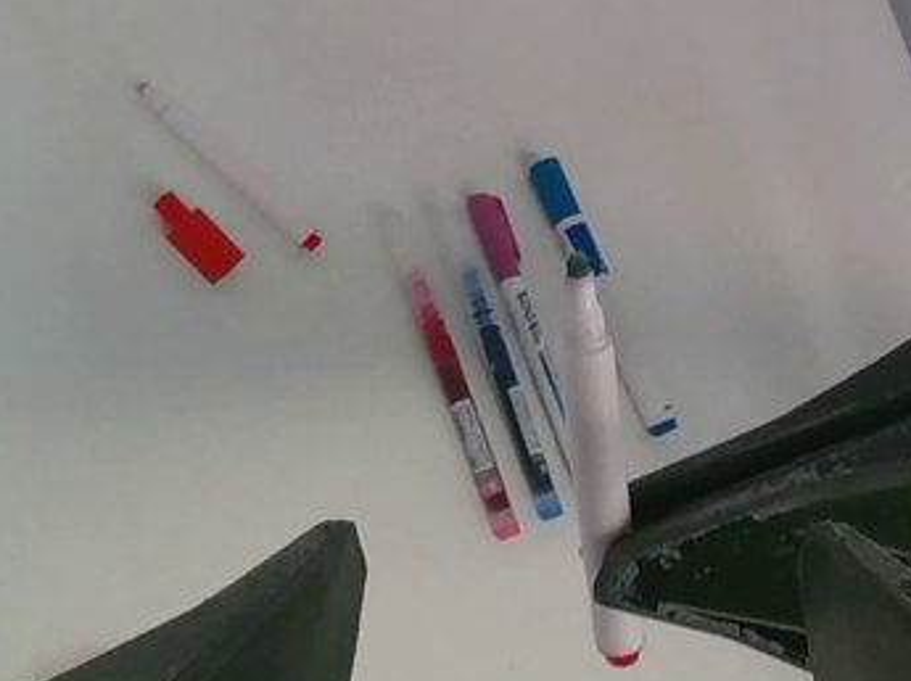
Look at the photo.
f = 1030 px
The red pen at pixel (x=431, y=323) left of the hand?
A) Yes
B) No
A
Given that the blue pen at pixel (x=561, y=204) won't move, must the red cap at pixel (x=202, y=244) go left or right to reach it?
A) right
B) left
A
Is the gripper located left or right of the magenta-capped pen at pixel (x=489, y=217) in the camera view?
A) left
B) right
B
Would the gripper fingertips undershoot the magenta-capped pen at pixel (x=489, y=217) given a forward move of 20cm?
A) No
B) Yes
B
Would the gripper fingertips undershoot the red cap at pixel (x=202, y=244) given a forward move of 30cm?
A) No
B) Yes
A
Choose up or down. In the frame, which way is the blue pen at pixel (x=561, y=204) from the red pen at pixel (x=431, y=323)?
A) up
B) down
A
